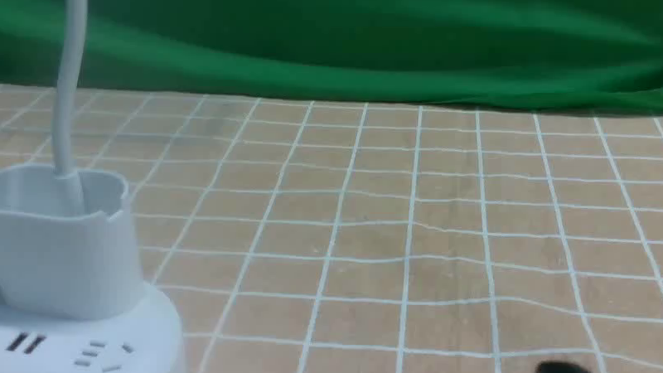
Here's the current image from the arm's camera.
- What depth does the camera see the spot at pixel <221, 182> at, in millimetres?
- 531 millimetres
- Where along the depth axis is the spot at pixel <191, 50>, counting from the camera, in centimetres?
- 64.6 centimetres
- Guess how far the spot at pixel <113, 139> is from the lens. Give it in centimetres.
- 59.4 centimetres
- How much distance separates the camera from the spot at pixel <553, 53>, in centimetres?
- 60.9 centimetres
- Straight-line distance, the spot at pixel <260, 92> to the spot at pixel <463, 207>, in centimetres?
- 23.1 centimetres
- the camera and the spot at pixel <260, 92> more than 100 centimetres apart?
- no
